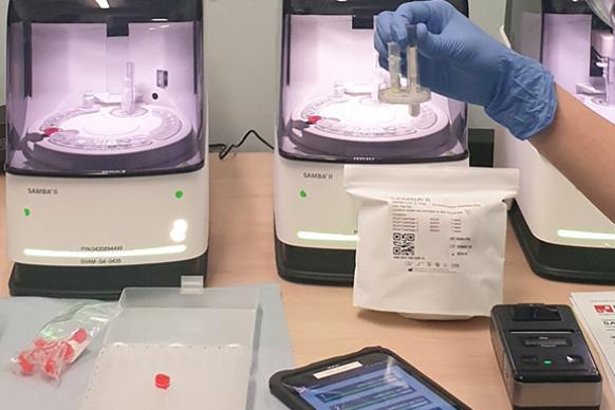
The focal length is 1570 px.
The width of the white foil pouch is 0.17 m.
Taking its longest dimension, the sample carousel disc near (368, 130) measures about 0.19 m.
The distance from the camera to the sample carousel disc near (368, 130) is 1.86 m.
